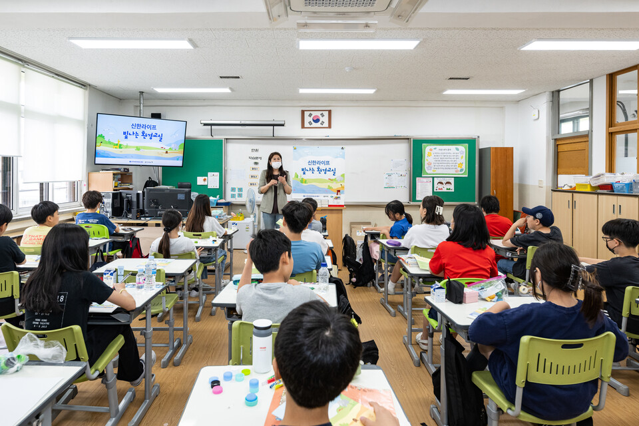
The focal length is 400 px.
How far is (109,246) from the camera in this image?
545 centimetres

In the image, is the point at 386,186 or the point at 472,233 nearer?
the point at 472,233

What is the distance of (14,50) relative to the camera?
474 cm

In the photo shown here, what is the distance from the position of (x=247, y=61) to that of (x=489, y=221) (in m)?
3.67

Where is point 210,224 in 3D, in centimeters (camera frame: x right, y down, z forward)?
(-131, 14, 474)

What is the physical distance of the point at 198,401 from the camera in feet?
4.38

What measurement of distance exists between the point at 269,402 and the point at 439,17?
11.5 feet

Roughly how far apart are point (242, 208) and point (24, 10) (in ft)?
15.5

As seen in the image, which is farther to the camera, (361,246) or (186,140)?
(186,140)

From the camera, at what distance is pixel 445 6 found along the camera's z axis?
3.49m

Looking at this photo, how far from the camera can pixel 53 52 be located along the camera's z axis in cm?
479

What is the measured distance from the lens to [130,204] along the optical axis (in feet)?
20.6

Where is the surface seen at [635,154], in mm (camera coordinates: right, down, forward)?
(4166, -777, 5238)

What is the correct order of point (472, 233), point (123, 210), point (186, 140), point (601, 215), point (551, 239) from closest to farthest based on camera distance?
point (472, 233), point (551, 239), point (601, 215), point (123, 210), point (186, 140)

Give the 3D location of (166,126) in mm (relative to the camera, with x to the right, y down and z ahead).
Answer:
(-2688, -1522, 6957)

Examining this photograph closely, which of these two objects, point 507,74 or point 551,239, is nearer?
point 551,239

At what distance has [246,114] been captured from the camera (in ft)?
25.0

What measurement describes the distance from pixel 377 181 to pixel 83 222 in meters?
4.95

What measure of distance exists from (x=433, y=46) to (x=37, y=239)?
180 inches

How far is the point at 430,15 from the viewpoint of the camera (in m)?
3.54

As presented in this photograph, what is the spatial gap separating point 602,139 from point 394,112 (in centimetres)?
337

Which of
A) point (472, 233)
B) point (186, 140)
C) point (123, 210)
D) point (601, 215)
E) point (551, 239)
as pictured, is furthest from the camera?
point (186, 140)

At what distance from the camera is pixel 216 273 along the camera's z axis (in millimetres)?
4426
